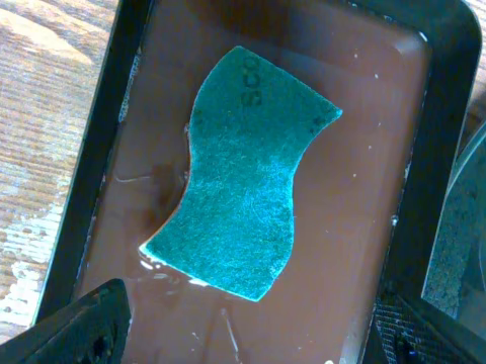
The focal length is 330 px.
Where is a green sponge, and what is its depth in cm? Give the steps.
Position in the image: (261, 115)
Endpoints: (204, 281), (283, 69)
Apparent span = √((283 - 204)² + (281 - 69)²) = 226 px
True span ≈ 11.4 cm
Distance = focal length · true span / apparent span = 330 · 11.4 / 226 = 16.6 cm
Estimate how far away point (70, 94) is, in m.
0.176
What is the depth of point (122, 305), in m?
0.093
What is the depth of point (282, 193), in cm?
17.7
